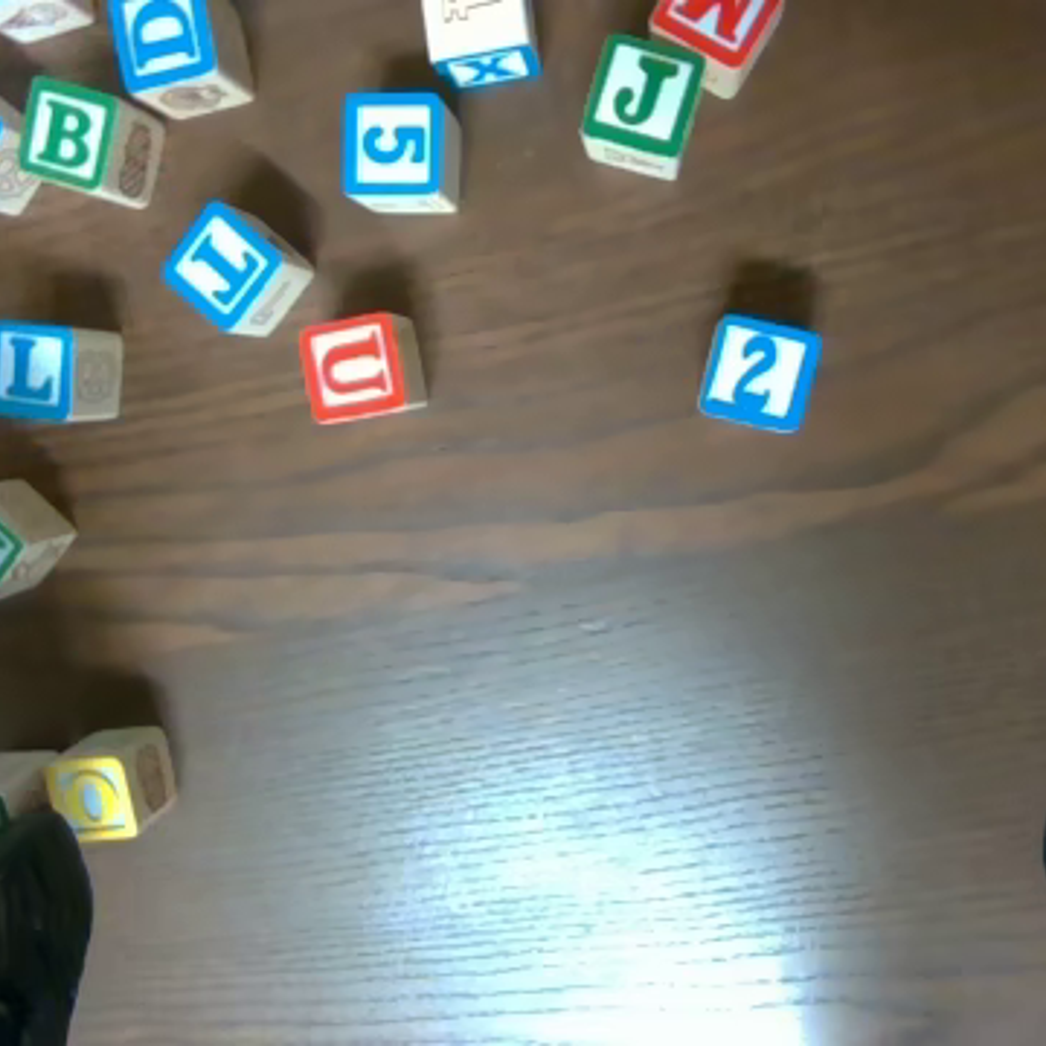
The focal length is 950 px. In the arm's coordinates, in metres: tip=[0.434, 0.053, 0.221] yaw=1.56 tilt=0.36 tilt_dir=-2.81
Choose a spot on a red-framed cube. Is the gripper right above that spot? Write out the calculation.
Red-framed cube: pixel (358, 353)
Going straight down, the gripper lands at: (624, 562)
Offset right in the picture ≈ -0.081 m
Offset up in the picture ≈ 0.068 m
Picture right, in the arm's axes = (cos(yaw), sin(yaw)) = (cos(1.56), sin(1.56)) = (0.011, 1.000)
Picture up, in the arm's axes = (-sin(yaw), cos(yaw)) = (-1.000, 0.011)
Move = offset right · picture right + offset up · picture up = -0.081 · (0.011, 1.000) + 0.068 · (-1.000, 0.011) = (-0.069, -0.080) m
Target = tip + move = (0.434, 0.053) + (-0.069, -0.080) = (0.365, -0.027) m
Length of the move = √((-0.069)² + (-0.080)²) = 0.106 m
Lined up (within 0.02 m)? 0.106 ≥ 0.02, so no
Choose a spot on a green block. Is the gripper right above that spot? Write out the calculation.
Green block: pixel (68, 129)
Going straight down, the gripper lands at: (624, 562)
Offset right in the picture ≈ -0.174 m
Offset up in the picture ≈ 0.139 m
Picture right, in the arm's axes = (cos(yaw), sin(yaw)) = (cos(1.56), sin(1.56)) = (0.011, 1.000)
Picture up, in the arm's axes = (-sin(yaw), cos(yaw)) = (-1.000, 0.011)
Move = offset right · picture right + offset up · picture up = -0.174 · (0.011, 1.000) + 0.139 · (-1.000, 0.011) = (-0.141, -0.172) m
Target = tip + move = (0.434, 0.053) + (-0.141, -0.172) = (0.293, -0.119) m
Length of the move = √((-0.141)² + (-0.172)²) = 0.222 m
Lined up (within 0.02 m)? 0.222 ≥ 0.02, so no
